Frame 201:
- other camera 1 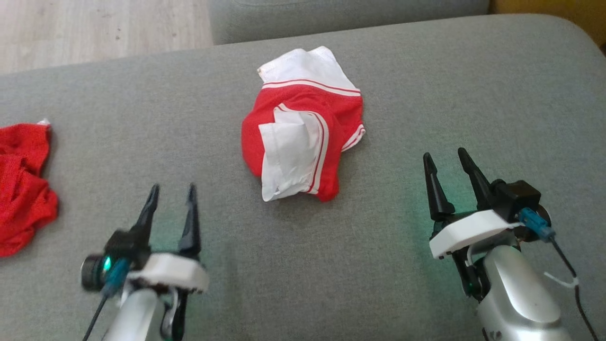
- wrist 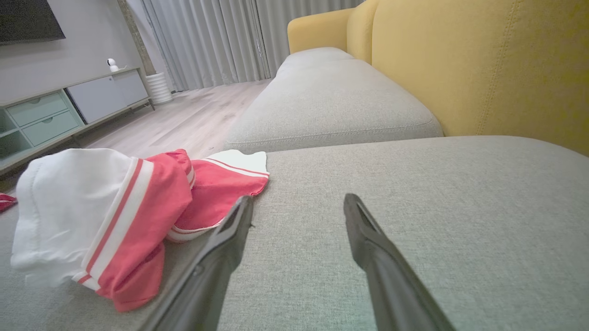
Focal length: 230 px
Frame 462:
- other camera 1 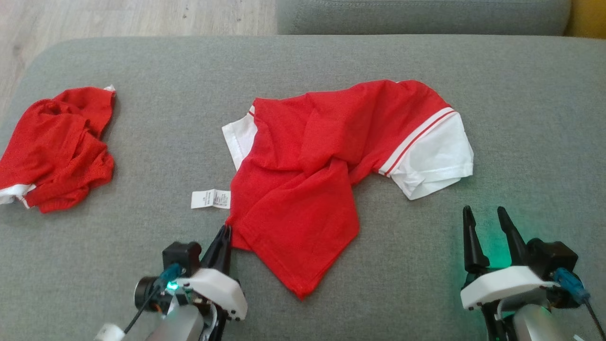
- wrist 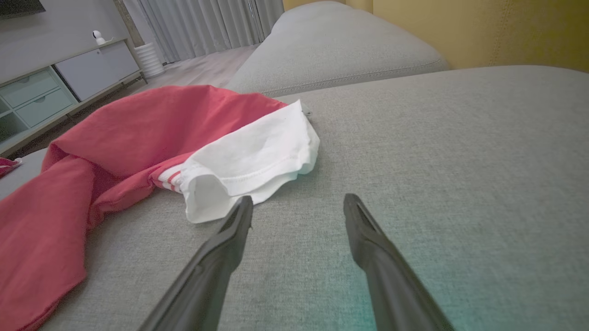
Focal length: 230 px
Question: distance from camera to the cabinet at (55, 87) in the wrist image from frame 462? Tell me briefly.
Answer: Roughly 1.655m from the viewpoint.

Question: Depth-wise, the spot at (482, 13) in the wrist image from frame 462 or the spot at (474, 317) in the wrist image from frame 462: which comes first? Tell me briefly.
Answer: I'd say the spot at (474, 317) in the wrist image from frame 462.

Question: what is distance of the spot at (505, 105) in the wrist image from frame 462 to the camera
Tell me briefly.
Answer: It's roughly 0.212m from the lens.

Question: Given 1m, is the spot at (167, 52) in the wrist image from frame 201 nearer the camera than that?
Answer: Nope.

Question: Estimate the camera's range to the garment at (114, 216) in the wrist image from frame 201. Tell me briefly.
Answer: I'd say 0.169m.

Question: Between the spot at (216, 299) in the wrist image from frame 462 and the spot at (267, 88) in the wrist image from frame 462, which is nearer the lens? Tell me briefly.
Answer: The spot at (216, 299) in the wrist image from frame 462.

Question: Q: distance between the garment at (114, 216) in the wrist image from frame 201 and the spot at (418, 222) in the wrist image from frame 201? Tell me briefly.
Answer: Straight line: 0.251m.

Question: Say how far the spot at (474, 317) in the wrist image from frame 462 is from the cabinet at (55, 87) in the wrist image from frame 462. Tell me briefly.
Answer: Best guess: 2.609m.

